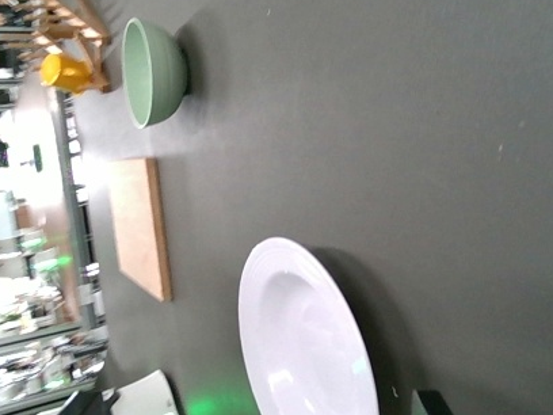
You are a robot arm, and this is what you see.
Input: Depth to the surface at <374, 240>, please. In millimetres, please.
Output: 380 millimetres
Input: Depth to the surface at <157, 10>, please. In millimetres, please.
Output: 735 millimetres
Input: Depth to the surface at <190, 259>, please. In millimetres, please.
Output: 758 millimetres
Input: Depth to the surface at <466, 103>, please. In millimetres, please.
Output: 293 millimetres
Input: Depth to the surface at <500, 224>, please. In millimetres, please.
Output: 282 millimetres
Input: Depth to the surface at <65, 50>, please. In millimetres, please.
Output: 1261 millimetres
